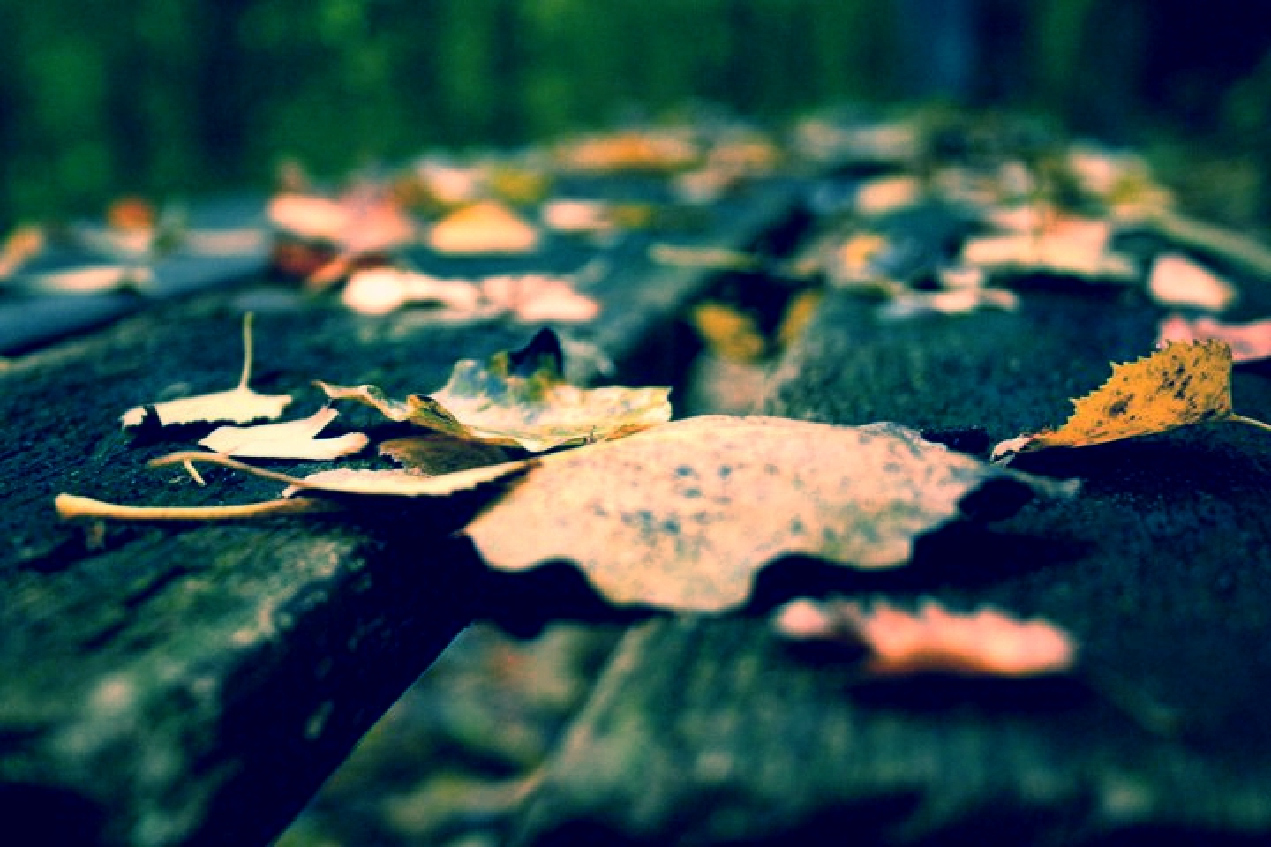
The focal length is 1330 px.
Question: Please tell me the depth of the yellow leaf at (1144,399) as seen from the camera. Answer in centimetres. Just the number.
Answer: 16.4

Question: Can you tell how far the leaf stem at (184,512) is from the camera (centimetres)? Just the number.
Answer: 15.6

